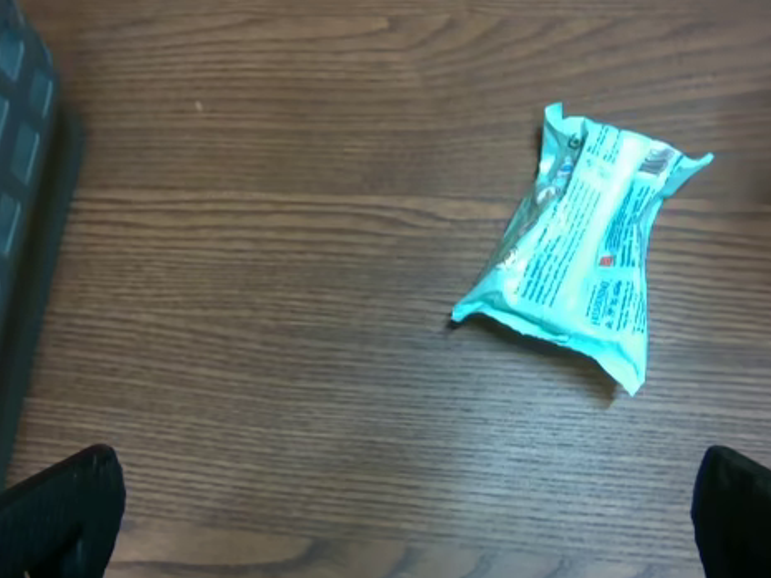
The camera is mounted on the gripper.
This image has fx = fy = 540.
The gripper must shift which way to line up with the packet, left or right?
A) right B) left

A

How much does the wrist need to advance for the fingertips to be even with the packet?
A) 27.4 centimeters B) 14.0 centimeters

B

